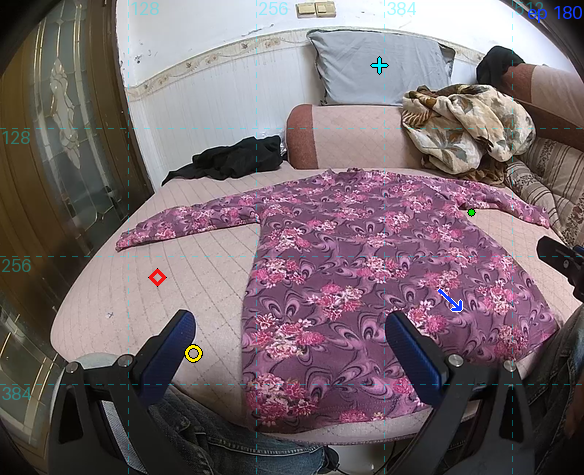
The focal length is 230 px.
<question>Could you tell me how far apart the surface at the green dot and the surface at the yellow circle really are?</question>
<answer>0.595 m</answer>
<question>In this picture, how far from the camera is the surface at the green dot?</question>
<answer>0.390 m</answer>
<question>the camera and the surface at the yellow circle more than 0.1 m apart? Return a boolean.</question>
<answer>True</answer>
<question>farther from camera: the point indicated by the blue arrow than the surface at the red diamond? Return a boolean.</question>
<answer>False</answer>
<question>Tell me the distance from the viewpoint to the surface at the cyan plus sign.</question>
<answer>0.601 m</answer>
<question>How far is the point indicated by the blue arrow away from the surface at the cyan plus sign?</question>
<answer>0.867 m</answer>
